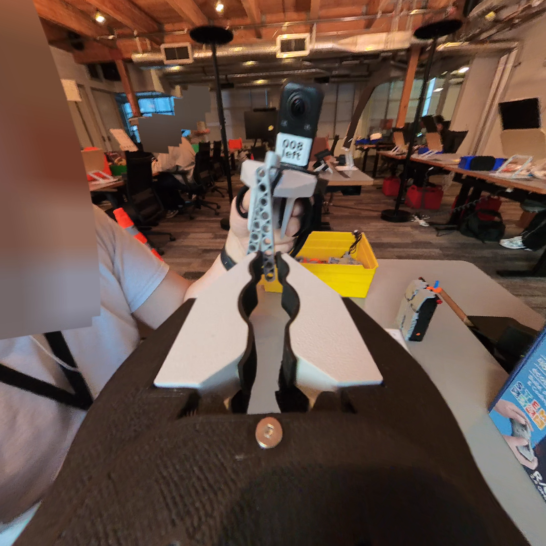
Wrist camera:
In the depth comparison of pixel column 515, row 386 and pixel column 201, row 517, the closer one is pixel column 201, row 517.
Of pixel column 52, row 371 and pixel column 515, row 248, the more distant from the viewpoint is pixel column 515, row 248.
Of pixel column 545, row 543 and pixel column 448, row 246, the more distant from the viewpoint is pixel column 448, row 246.
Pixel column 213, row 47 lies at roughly 226.4 centimetres from the camera.
